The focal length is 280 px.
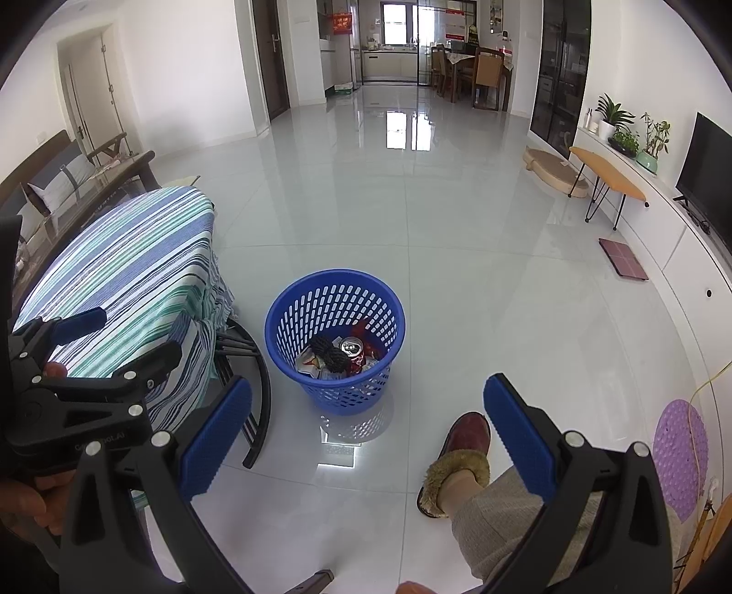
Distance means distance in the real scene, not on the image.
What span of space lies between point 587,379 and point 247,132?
2957 millimetres

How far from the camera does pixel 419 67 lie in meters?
3.71

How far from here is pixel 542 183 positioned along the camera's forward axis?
1.38 meters

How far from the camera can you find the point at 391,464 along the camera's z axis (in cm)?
55.6

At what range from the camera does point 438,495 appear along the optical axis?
0.45 metres

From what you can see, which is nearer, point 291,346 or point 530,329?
point 291,346

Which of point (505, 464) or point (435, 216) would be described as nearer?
point (505, 464)

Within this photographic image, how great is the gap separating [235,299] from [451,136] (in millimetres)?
1983

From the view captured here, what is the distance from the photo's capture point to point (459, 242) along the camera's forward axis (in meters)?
1.01

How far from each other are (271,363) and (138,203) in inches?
21.70

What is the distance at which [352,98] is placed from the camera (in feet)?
10.06

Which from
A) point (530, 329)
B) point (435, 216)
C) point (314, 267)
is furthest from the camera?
point (435, 216)

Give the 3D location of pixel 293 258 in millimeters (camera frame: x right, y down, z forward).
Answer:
(-268, -162, 997)

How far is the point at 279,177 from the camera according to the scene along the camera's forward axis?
1.46 meters

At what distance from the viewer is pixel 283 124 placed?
233.8 centimetres

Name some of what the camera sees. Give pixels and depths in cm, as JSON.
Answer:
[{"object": "curved dark leg", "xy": [265, 400], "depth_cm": 63.8}]

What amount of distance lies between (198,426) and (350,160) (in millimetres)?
1732

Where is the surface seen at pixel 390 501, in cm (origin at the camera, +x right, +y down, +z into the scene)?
(5.1, 43.2, 50.1)
